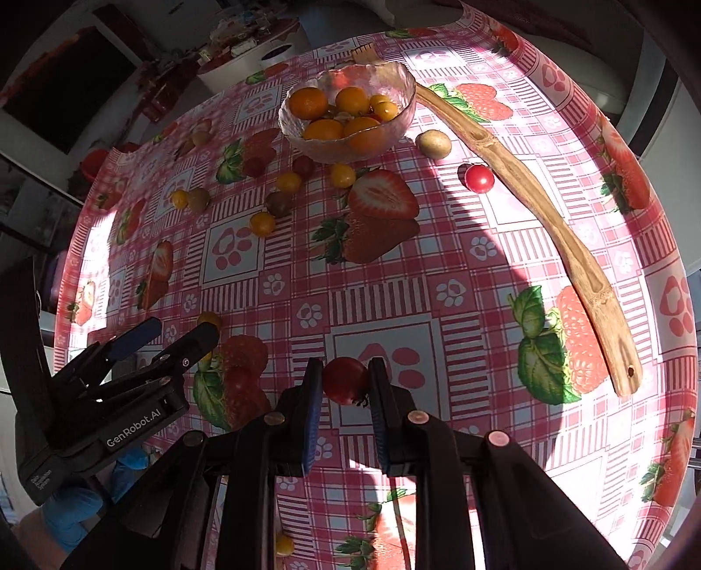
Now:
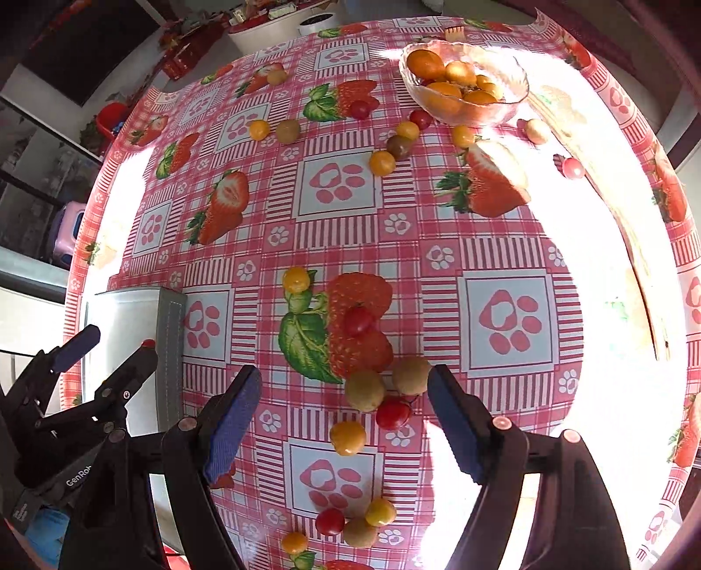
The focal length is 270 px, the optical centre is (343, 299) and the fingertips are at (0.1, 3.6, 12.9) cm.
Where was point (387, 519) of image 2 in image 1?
[288, 551]
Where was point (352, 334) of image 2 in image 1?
[237, 390]
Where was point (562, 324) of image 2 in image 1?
[453, 375]
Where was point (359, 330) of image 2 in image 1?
[238, 387]
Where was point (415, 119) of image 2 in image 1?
[297, 168]
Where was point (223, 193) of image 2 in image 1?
[156, 262]
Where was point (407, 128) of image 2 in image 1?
[287, 180]
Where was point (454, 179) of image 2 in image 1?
[330, 227]
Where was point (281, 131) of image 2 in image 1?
[191, 201]
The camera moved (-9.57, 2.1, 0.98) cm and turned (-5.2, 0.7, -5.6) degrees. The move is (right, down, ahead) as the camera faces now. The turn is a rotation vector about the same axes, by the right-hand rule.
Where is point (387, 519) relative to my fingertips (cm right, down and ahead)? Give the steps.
Match in image 1: (288, 551)
Lens distortion: too large to triangulate
Estimated depth: about 13.7 cm
Right of the camera: about 3.0 cm
Down from the camera: about 15.0 cm
From the fingertips = (right, down, depth) - fingertips = (3.0, 15.0, 13.7) - (0.1, 3.6, 12.9) = (2.9, 11.4, 0.8) cm
Between the fingers? no
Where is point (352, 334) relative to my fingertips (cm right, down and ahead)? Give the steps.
Match in image 1: (237, 390)
Lens distortion: too large to triangulate
Estimated depth: about 17.8 cm
Right of the camera = (x - centre x) * depth / focal length = (352 - 343) * 17.8 / 270 = 0.6 cm
Down from the camera = (y - centre y) * depth / focal length = (334 - 299) * 17.8 / 270 = 2.3 cm
From the fingertips = (right, down, depth) - fingertips = (0.6, 2.3, 17.8) - (0.1, 3.6, 12.9) = (0.5, -1.3, 4.9) cm
Between the fingers? no
